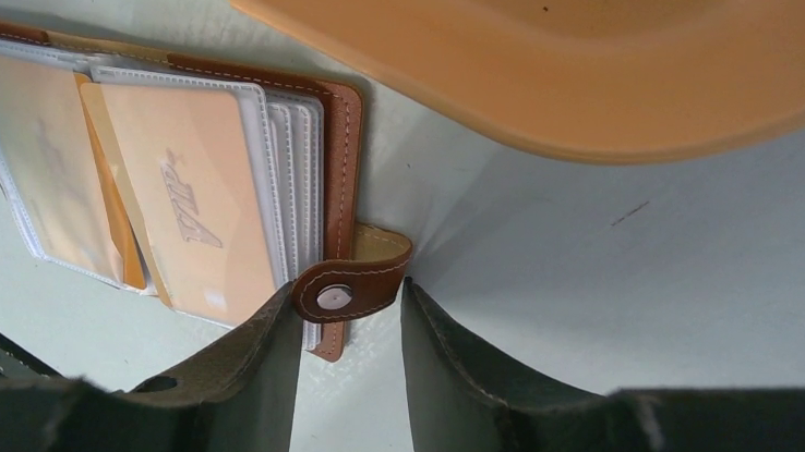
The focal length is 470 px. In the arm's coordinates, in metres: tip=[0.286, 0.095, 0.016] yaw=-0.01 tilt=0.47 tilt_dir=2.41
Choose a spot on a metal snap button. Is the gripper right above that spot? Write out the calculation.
Metal snap button: at (334, 296)
Where the gripper would land: (351, 290)
Gap right in the picture ≈ 0.001 m
Gap up in the picture ≈ 0.012 m
Picture right, in the arm's axes = (cos(yaw), sin(yaw)) = (cos(-0.01), sin(-0.01)) = (1.000, -0.010)
Picture up, in the arm's axes = (-sin(yaw), cos(yaw)) = (0.010, 1.000)
Move = gap right * picture right + gap up * picture up = 0.001 * (1.000, -0.010) + 0.012 * (0.010, 1.000) = (0.001, 0.012) m
New position = tip + move = (0.286, 0.095) + (0.001, 0.012) = (0.287, 0.107) m
Distance to move = sqrt(0.001^2 + 0.012^2) = 0.012 m
Lined up (within 0.02 m)? 0.012 < 0.02, so yes
